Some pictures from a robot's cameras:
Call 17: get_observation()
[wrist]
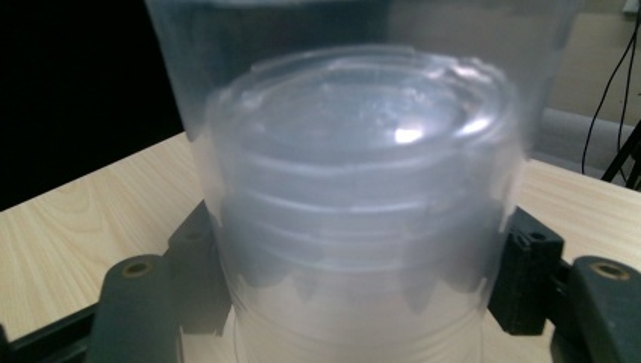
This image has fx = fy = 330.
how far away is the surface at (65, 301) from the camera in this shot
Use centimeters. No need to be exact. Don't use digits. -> twenty-four centimetres
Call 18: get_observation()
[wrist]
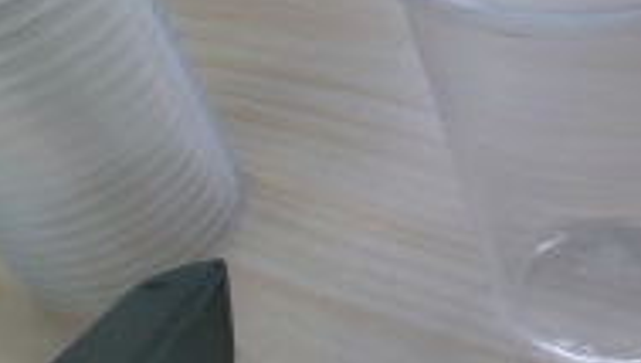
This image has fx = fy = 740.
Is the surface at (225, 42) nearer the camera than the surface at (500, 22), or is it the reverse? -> the surface at (500, 22)
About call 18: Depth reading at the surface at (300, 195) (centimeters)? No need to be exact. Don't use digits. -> twenty-two centimetres
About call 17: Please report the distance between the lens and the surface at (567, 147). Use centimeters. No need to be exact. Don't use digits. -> one hundred twenty-three centimetres
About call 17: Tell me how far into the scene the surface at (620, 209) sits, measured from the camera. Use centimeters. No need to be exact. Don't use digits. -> twenty-seven centimetres
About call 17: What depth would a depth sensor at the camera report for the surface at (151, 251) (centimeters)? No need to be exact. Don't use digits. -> twenty-eight centimetres
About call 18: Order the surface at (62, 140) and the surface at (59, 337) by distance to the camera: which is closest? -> the surface at (62, 140)
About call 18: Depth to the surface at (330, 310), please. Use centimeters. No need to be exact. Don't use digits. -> eighteen centimetres
